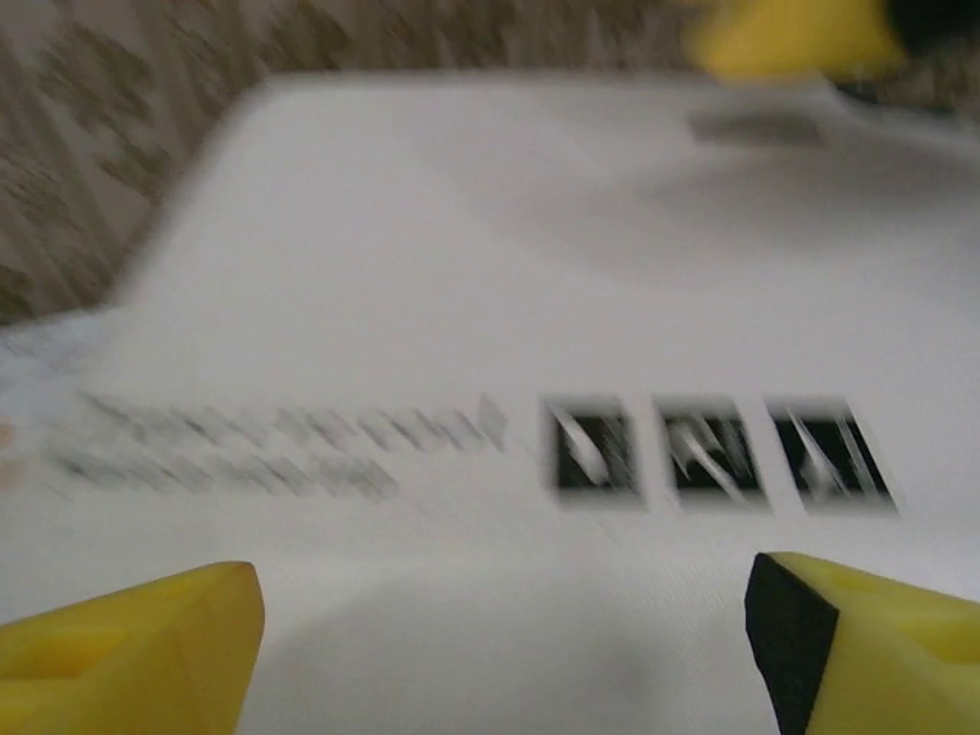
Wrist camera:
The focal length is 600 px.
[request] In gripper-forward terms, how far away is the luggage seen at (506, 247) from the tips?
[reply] about 0.117 m
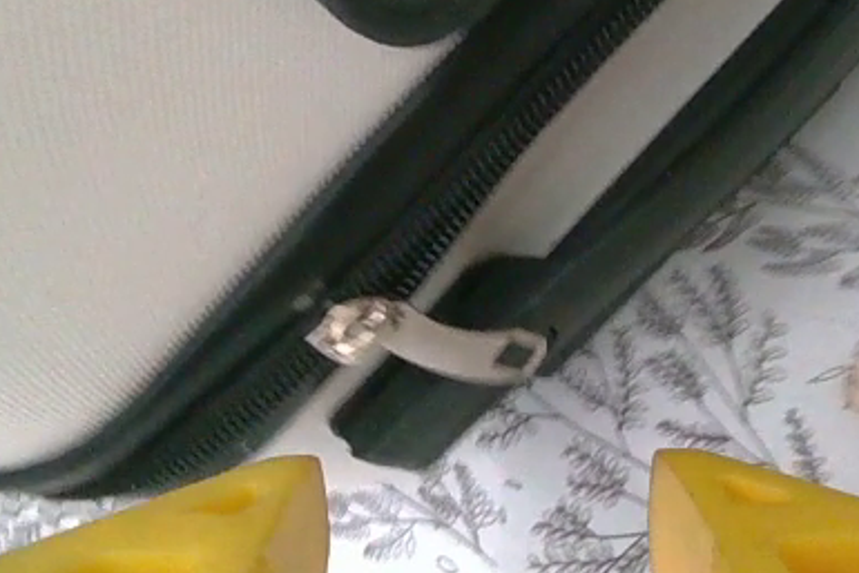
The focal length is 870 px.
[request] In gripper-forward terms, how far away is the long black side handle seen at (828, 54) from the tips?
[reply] about 0.083 m
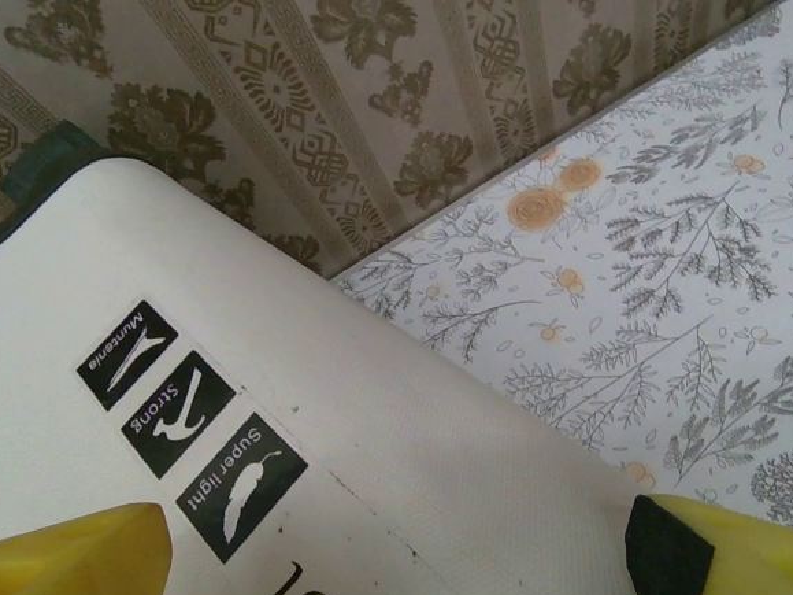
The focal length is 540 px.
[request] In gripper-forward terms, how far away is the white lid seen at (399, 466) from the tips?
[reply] about 0.017 m
